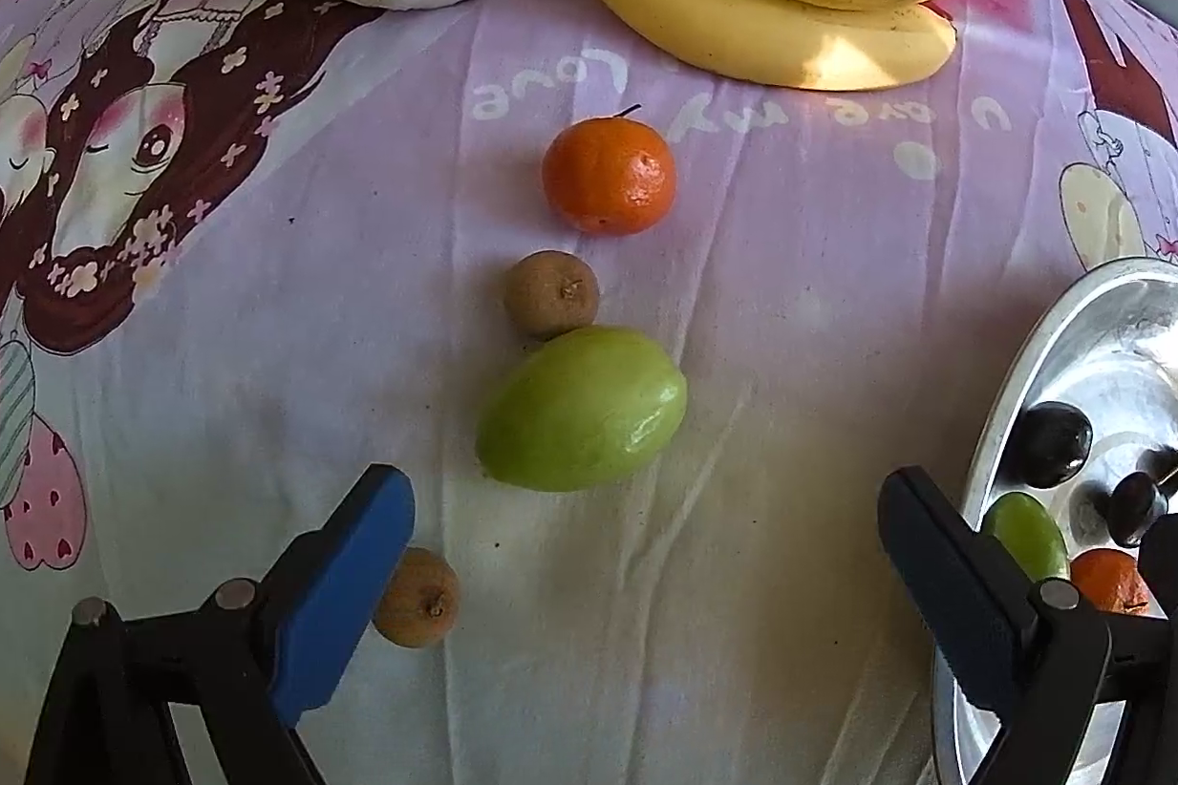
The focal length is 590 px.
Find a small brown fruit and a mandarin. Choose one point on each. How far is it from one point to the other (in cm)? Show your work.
Small brown fruit: at (552, 294), depth ≈ 14.8 cm
Mandarin: at (610, 175), depth ≈ 15.2 cm
Difference in the image plane ≈ 3.5 cm
Depth difference = 15.2 - 14.8 = 0.4 cm
Straight-line distance = √(difference in the image plane² + depth difference²) = √(3.5² + 0.4²) = 3.5 cm
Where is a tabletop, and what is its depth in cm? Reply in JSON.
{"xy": [741, 243], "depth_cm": 17.8}
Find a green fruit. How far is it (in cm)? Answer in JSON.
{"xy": [584, 409], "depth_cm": 13.2}
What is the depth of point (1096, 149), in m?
0.212
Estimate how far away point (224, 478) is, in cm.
14.0
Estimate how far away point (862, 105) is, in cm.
20.5
